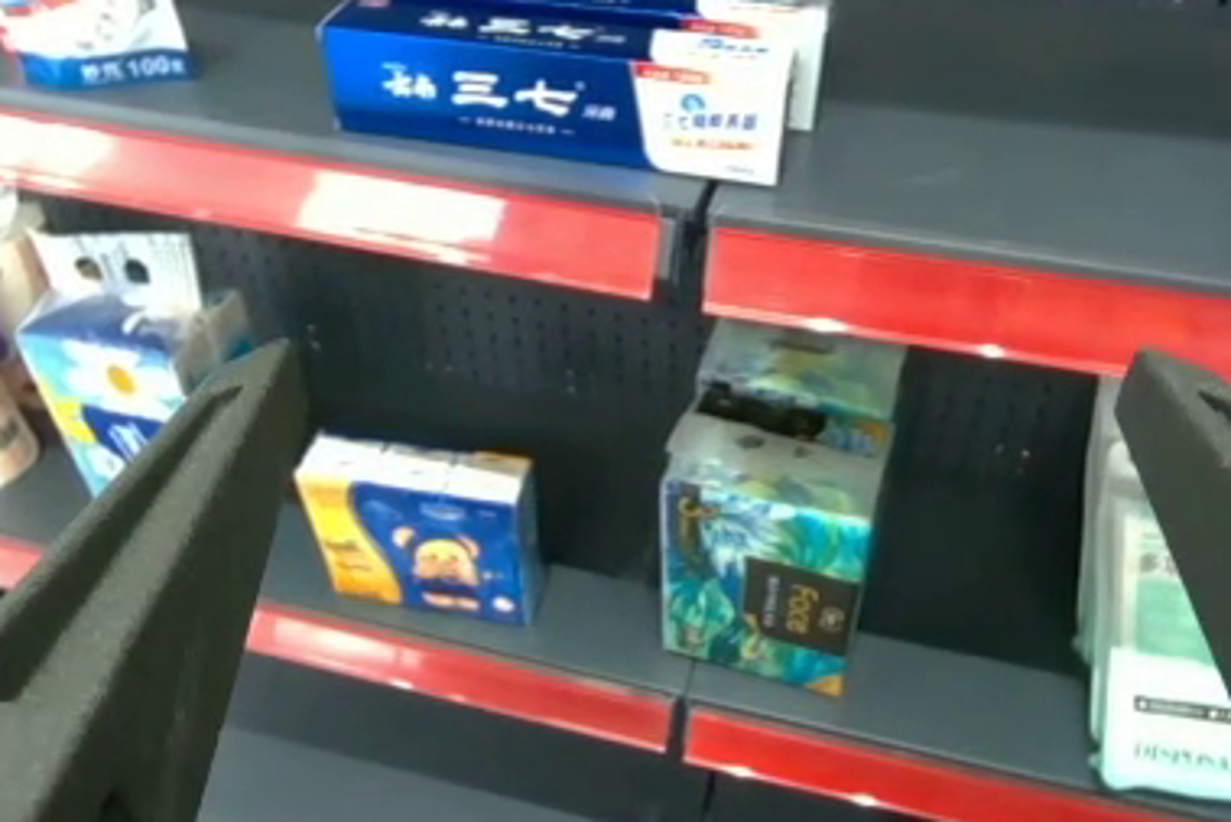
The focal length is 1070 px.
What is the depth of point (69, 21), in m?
0.551
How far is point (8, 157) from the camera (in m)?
0.569
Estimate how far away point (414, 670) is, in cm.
79.3
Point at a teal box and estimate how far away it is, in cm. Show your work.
Pixel: (764, 495)
Edge pixels: (663, 530), (865, 577)
Span in the image = √((865 − 663)² + (577 − 530)²) = 207 px
Physical span ≈ 13.1 cm
Distance = focal length × physical span ÷ span in the image = 1070 × 13.1 ÷ 207 = 67.7 cm
